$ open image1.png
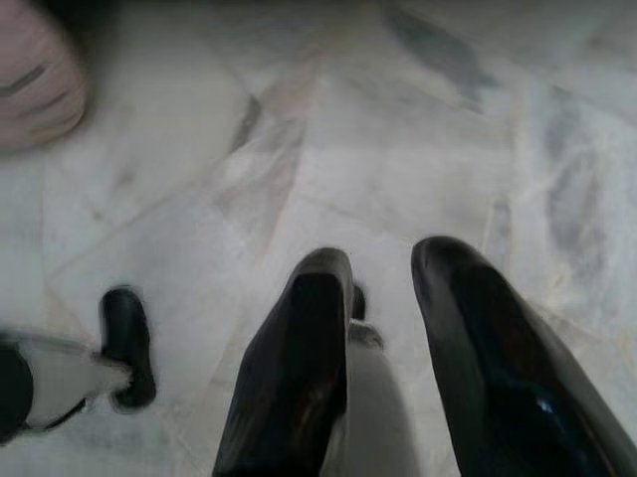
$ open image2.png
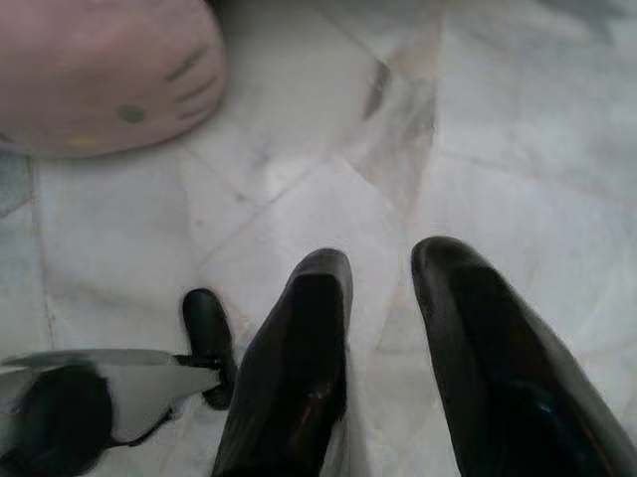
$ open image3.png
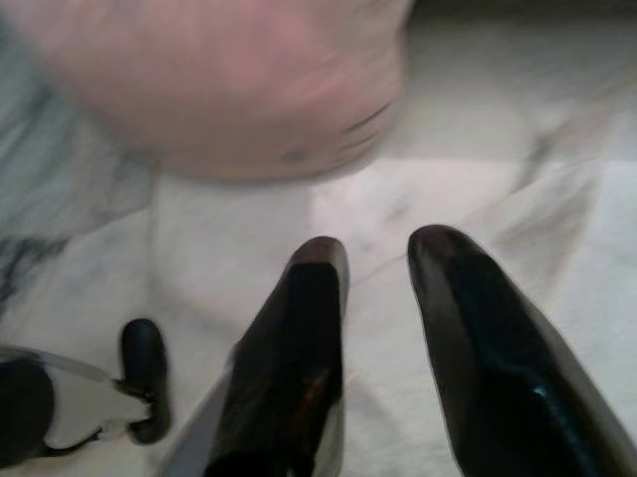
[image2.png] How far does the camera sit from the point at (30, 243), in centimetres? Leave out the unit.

68.9

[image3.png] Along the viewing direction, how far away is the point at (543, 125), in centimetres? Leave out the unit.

66.6

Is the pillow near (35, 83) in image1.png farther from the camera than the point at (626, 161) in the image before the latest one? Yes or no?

no

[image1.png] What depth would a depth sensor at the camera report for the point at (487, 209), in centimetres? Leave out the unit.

63.6

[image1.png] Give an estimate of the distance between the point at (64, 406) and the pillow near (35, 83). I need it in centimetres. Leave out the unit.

39.8

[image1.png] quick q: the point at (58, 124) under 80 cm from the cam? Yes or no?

yes

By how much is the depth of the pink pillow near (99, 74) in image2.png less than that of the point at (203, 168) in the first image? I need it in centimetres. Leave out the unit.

18.2

